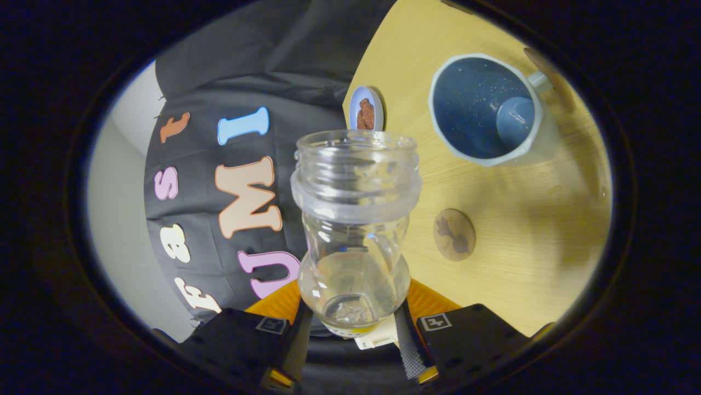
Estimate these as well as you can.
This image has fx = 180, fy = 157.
point (324, 125) depth from viewpoint = 29 inches.
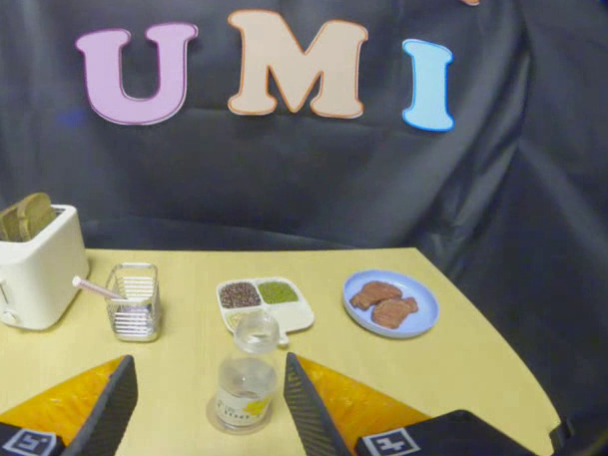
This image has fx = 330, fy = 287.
point (92, 424) depth from viewpoint = 3 inches.
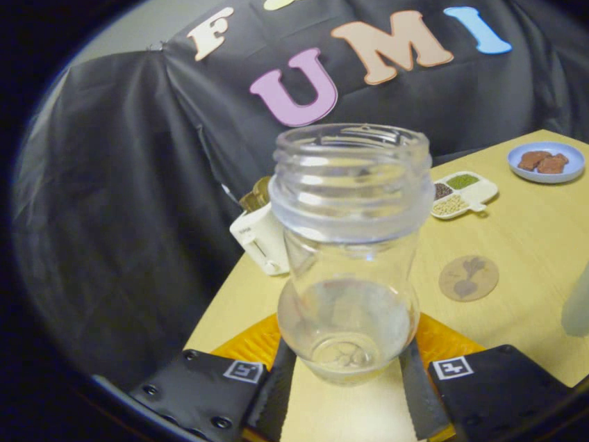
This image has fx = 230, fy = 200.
point (438, 151) depth from viewpoint = 24 inches.
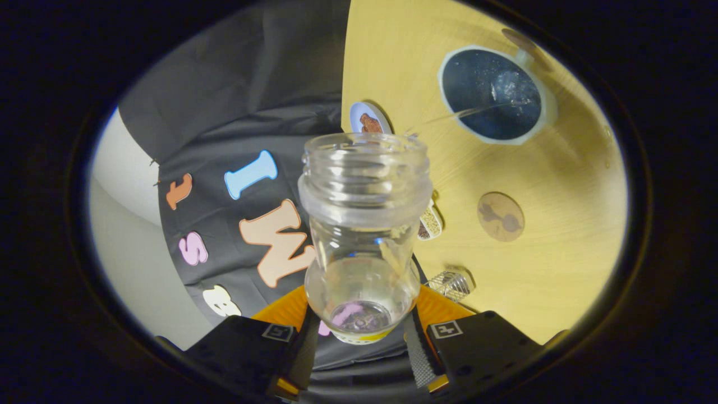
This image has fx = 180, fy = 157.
point (211, 171) depth from viewpoint = 28 inches.
